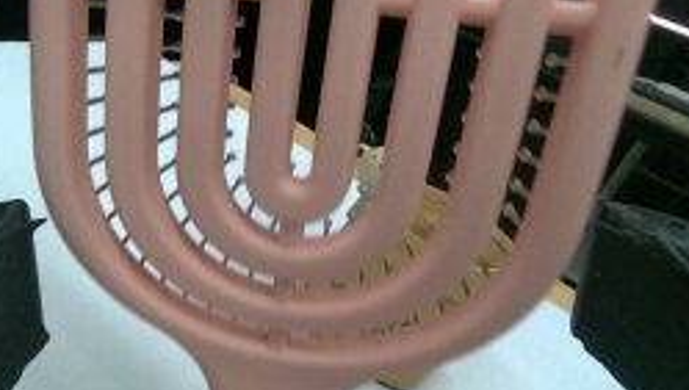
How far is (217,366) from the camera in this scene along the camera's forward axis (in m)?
0.09

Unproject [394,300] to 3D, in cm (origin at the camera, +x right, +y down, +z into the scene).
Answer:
(0.6, 1.4, 8.3)

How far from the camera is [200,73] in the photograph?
0.07 metres

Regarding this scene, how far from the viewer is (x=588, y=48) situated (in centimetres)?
7.3

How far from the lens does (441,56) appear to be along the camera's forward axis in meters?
0.07

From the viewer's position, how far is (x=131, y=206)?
8.0 cm

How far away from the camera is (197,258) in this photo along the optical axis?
0.08 m

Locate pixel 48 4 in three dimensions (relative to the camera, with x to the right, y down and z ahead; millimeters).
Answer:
(-33, -22, 64)

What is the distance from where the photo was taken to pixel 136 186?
0.259ft

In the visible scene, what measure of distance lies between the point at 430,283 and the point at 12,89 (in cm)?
41.4

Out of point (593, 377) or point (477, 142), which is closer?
point (477, 142)

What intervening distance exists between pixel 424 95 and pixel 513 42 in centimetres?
1.1

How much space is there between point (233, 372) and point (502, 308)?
0.132 ft

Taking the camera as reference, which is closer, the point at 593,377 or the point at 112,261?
the point at 112,261

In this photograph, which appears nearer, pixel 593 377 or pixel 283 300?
pixel 283 300

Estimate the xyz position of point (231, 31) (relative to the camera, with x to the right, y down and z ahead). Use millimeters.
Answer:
(-13, -18, 67)

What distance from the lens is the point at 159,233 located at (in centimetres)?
8.1

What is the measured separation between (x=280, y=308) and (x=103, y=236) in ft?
0.09

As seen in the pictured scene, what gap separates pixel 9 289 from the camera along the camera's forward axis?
0.08 meters

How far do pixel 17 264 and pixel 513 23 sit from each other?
2.78 inches
